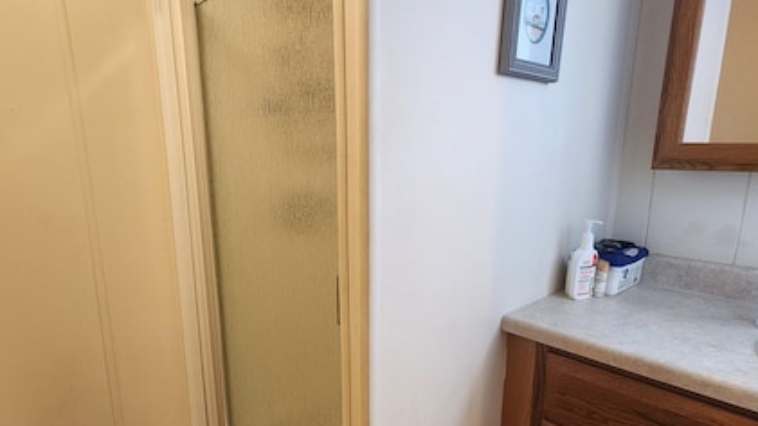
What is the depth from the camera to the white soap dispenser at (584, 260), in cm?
121.5
